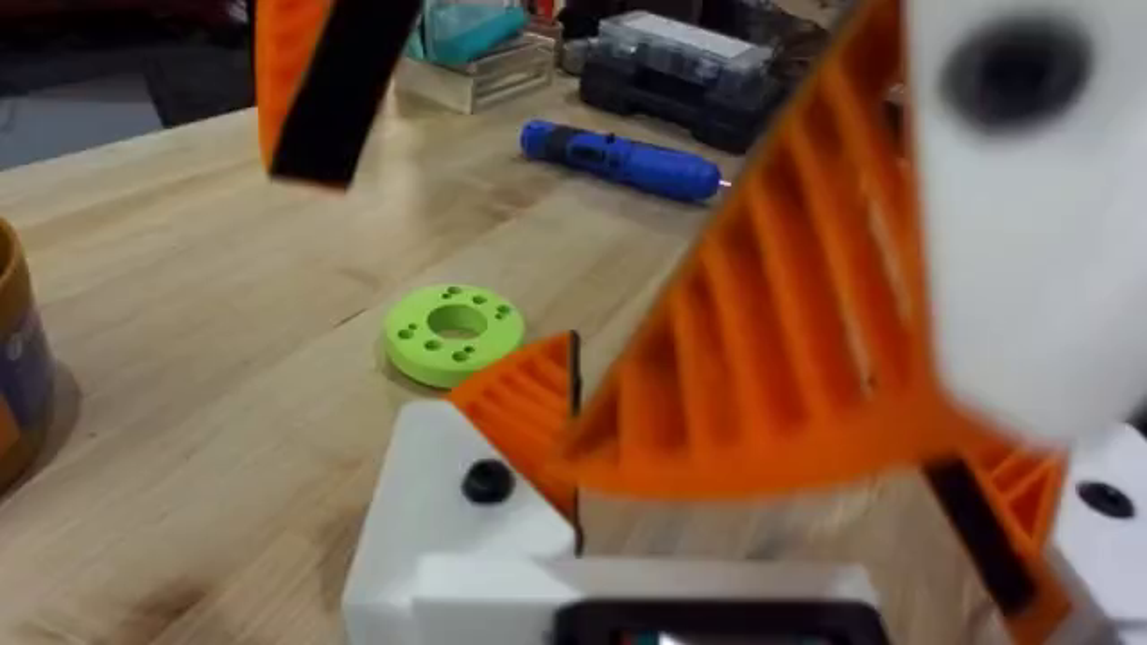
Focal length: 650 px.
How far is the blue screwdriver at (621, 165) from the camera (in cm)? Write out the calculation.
Physical size ~ 4.2 cm
Edges: (618, 181), (629, 139)
Apparent size = sqrt((629 - 618)**2 + (181 - 139)**2) = 43 px
Depth = focal length * physical size / apparent size = 650 * 4.2 / 43 = 63.5 cm
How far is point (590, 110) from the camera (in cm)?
83.4
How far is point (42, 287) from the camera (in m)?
0.408
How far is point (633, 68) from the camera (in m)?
0.806
